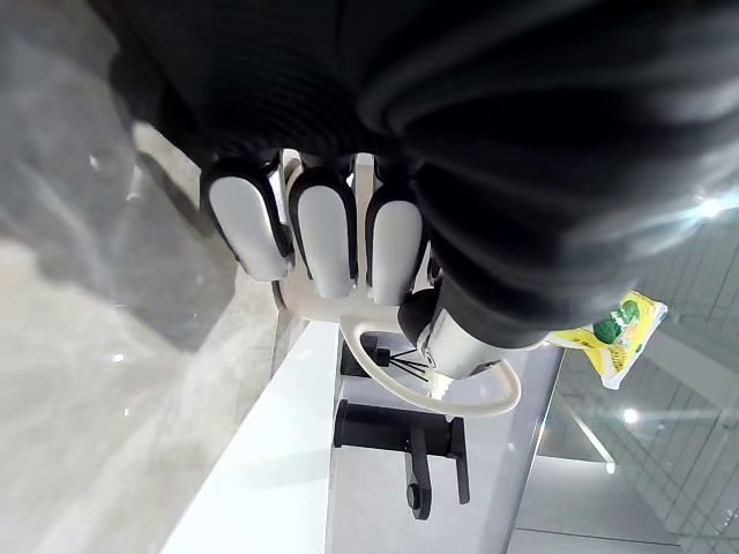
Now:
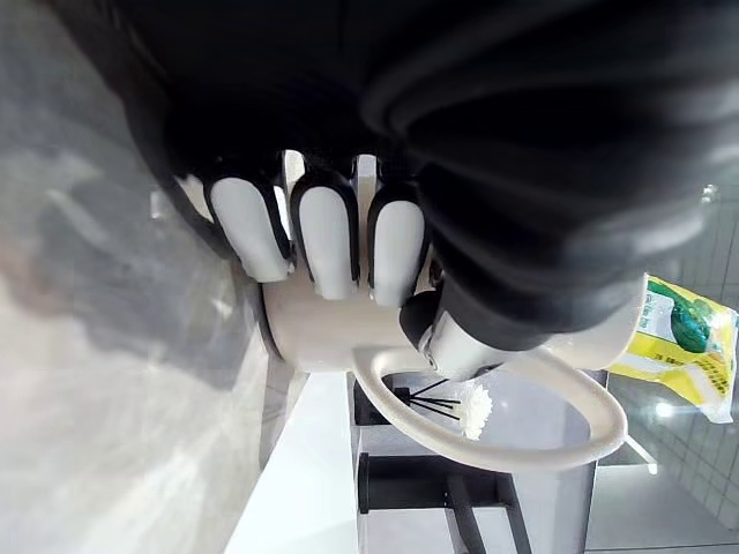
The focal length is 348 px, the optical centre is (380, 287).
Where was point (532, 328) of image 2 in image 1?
on the gripper
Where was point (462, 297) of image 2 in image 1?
on the gripper
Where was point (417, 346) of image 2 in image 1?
on the gripper
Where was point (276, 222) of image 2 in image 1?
on the gripper
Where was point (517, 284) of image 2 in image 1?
on the gripper
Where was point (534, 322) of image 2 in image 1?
on the gripper
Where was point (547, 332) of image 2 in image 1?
on the gripper
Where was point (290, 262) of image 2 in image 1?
on the gripper
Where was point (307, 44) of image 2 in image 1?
on the gripper
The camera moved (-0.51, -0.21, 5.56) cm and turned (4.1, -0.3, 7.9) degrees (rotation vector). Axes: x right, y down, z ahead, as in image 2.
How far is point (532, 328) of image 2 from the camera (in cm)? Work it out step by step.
Same point in image 1: it moves with the camera, so can't triangulate
Estimated depth ≈ 7.0 cm
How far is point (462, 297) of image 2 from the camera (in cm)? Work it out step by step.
Same point in image 1: it moves with the camera, so can't triangulate
Estimated depth ≈ 7.5 cm
